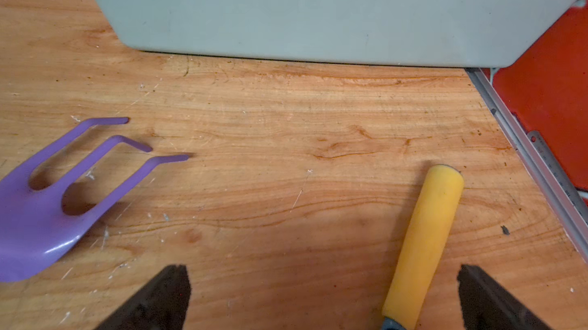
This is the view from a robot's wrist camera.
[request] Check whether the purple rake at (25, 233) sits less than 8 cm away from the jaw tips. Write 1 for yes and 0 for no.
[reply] 0
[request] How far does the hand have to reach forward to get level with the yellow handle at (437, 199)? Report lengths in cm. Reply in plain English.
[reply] That'd be 8.0 cm.
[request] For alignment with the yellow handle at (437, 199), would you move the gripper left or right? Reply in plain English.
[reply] That's right.
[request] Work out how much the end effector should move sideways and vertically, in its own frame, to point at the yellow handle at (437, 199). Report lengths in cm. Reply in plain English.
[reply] Go 7.2 cm to the right and 3.4 cm down.
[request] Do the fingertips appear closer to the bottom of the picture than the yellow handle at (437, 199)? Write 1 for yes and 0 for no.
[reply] 1.
